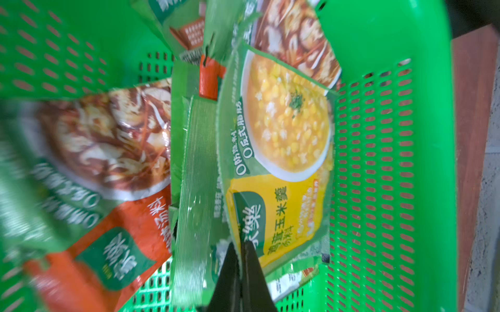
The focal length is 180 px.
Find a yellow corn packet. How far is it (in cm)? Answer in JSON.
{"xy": [275, 122], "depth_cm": 10.7}
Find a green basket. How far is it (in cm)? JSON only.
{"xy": [75, 48], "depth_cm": 10.7}
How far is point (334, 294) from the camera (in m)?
0.181
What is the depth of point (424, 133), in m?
0.121
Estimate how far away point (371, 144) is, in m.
0.149
